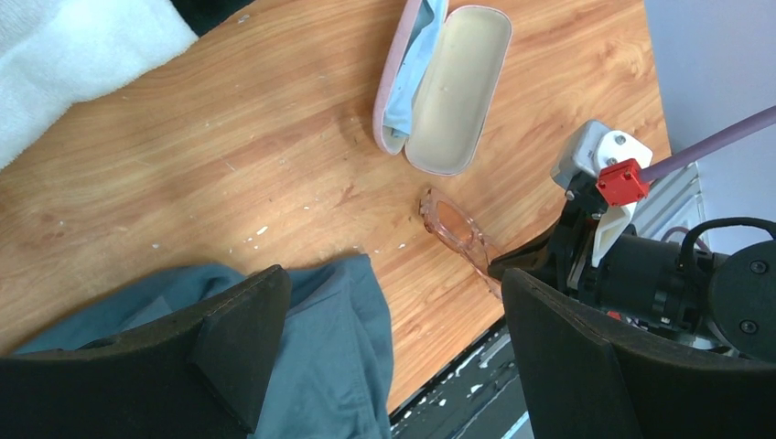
Does the pink case at (454, 95) appear on the left or right relative to the tool tip? right
How far are you from the light-blue cloth at (397, 119)? Measure from the fingertips. 196 mm
If the hand keeps moving straight where it points, how far until the fingertips are level with the pink case at (454, 95)? 242 mm
